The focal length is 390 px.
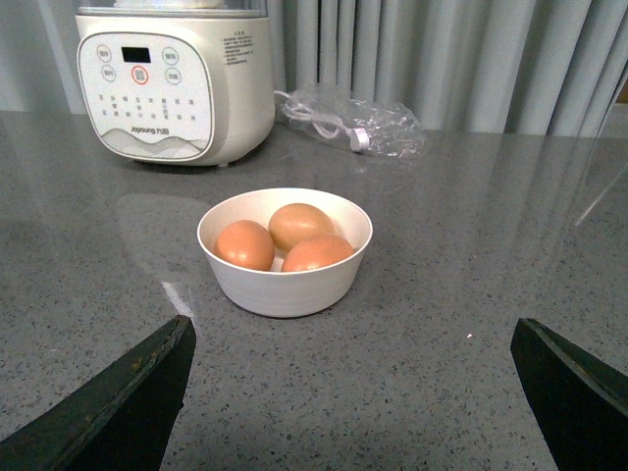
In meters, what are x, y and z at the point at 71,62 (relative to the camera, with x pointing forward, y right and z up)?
(0.677, -0.427, 0.312)

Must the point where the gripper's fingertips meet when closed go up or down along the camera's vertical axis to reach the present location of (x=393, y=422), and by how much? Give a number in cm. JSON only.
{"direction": "down", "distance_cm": 6.8}

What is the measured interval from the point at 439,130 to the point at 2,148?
2.196ft

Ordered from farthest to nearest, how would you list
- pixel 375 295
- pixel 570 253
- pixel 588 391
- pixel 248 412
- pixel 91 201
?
pixel 91 201 > pixel 570 253 > pixel 375 295 > pixel 248 412 > pixel 588 391

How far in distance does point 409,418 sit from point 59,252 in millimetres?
299

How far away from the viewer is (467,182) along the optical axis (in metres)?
0.47

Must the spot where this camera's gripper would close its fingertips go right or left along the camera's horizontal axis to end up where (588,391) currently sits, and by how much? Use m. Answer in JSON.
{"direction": "right", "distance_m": 0.045}

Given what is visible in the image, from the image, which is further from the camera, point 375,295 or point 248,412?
point 375,295

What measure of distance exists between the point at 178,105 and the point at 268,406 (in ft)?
1.09

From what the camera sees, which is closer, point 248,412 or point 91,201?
point 248,412

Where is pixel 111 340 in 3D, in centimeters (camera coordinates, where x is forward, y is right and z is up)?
(23.7, -12.4, -6.1)

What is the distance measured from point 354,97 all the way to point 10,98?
64.3cm

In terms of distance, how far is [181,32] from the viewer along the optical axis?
37.8cm

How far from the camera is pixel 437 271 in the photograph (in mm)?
306

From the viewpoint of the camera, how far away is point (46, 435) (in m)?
0.06

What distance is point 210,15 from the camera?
0.39 metres

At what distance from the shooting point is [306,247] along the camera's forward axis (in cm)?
25.3

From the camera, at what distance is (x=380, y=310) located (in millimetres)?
265

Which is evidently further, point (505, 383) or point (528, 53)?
point (528, 53)

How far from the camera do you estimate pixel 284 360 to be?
226 mm

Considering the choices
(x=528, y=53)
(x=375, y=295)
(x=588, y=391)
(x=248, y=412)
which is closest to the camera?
(x=588, y=391)

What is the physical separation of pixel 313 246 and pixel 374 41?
1.609 ft

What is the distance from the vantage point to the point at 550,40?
599 mm

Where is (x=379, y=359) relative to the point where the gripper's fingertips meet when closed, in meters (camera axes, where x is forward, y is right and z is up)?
(0.128, 0.030, -0.047)

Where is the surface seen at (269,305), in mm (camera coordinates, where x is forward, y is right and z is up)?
(241, -28, -40)

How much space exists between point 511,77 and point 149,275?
0.63 m

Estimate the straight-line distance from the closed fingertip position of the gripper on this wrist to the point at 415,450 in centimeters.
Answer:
11.8
